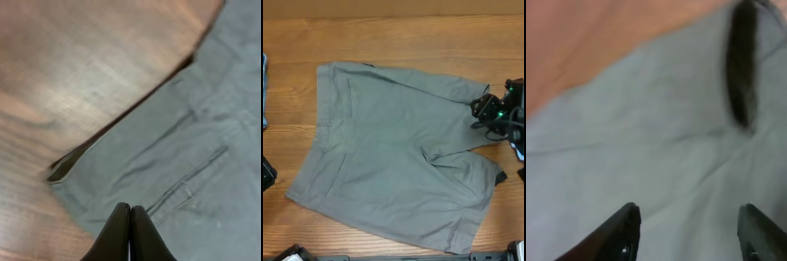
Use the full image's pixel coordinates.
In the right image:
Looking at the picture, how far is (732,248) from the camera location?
0.163 meters

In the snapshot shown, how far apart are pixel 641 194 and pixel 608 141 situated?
6.9cm

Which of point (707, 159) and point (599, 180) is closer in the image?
point (707, 159)

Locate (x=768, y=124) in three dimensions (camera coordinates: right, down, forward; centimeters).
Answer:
(7.4, -0.4, 14.6)

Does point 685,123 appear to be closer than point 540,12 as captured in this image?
Yes

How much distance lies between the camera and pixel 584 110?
0.288 meters

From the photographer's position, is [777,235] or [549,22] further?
[549,22]

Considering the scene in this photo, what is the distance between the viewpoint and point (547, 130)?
34.5 centimetres

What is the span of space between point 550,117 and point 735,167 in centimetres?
27.2

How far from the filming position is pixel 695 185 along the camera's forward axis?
18.4 centimetres

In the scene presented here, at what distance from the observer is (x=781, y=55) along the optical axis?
0.141 meters

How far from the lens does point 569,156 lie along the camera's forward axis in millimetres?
308

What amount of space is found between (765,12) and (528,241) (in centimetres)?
43.3

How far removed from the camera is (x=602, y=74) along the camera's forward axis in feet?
0.869

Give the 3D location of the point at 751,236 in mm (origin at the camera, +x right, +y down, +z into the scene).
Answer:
(31, 35, 74)

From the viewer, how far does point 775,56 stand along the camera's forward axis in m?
0.143

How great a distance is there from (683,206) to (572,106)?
19.1cm
